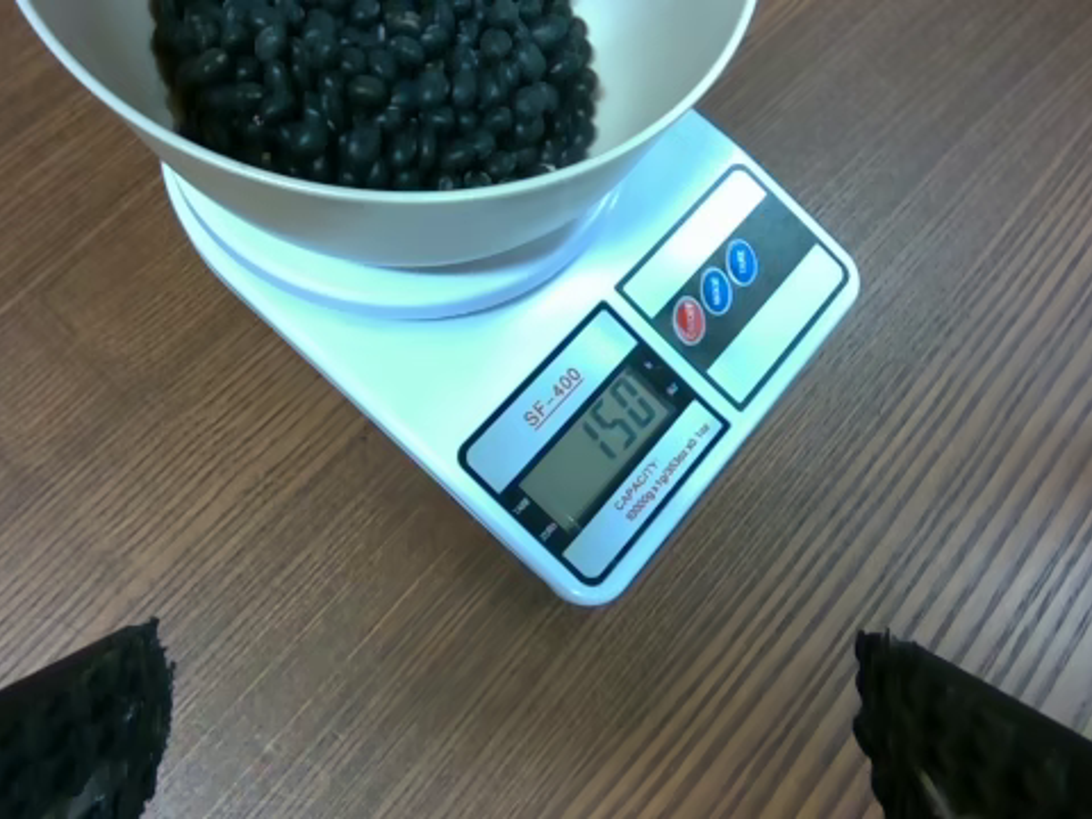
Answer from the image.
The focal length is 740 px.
> How wide should I open the fingers to get around the display seen at (626,417)?
[A] 20 mm
[B] 37 mm
A
> Between the crisp scale seen at (569,367) and the display seen at (626,417), what's the distance?
[A] 23 mm
[B] 39 mm
A
> How long is it, the display seen at (626,417)?
[A] 17 mm
[B] 50 mm
[C] 10 mm
[D] 29 mm
B
